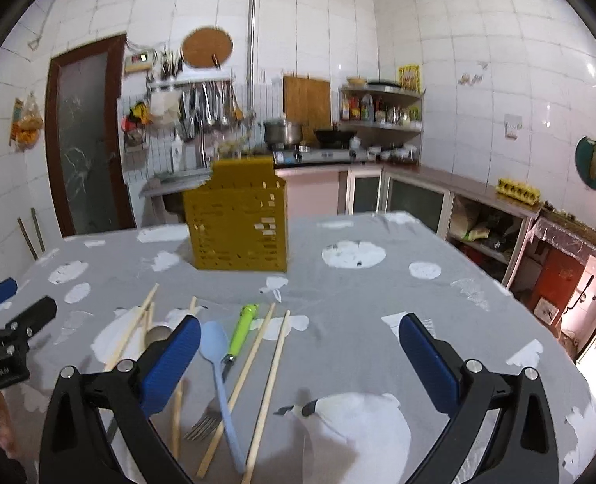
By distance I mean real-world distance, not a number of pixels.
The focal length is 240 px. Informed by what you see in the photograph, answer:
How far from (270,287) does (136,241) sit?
35.8cm

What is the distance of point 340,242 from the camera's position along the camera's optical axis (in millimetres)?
447

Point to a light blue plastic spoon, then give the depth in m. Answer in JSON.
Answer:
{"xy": [216, 363], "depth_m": 0.206}

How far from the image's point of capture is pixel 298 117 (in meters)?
1.704

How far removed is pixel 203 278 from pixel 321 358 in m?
0.218

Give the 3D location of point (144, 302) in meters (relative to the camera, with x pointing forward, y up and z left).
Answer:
(0.278, -0.084, 0.214)

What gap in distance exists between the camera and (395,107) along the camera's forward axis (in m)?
1.671

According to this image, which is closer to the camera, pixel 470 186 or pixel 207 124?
pixel 470 186

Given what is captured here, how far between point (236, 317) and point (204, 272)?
0.412 ft

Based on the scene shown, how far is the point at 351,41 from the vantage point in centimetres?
162.0

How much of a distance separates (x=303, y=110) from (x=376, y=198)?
2.922 feet

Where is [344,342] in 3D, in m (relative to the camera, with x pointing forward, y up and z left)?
(0.237, -0.107, -0.050)

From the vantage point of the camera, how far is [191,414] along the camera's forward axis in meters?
0.153

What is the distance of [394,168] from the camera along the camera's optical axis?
1.495 m

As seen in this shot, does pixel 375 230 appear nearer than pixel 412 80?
Yes

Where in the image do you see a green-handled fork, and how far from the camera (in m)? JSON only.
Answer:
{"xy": [241, 332], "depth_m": 0.242}

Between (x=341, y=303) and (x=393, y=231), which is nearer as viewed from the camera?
(x=341, y=303)

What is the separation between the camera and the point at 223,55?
1241 millimetres

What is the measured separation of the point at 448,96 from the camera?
4.555 ft
